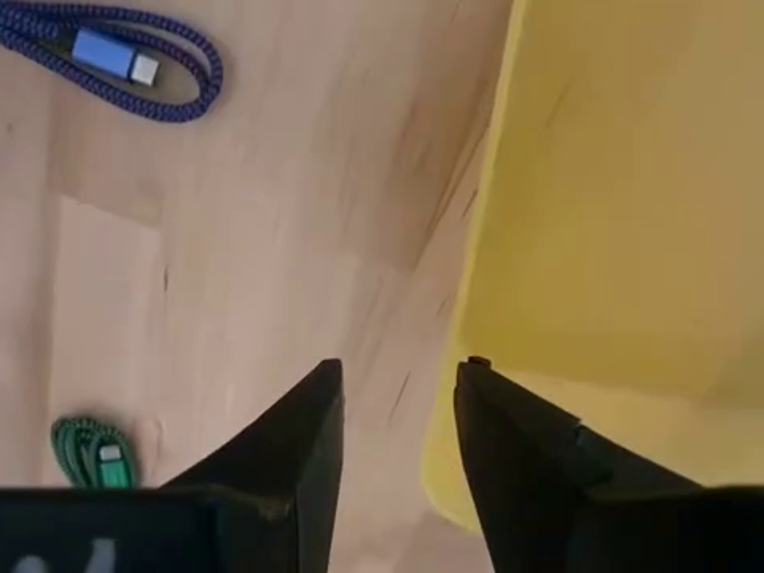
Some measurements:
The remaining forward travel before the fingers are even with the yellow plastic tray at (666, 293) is 6cm.
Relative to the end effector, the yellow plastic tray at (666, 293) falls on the right.
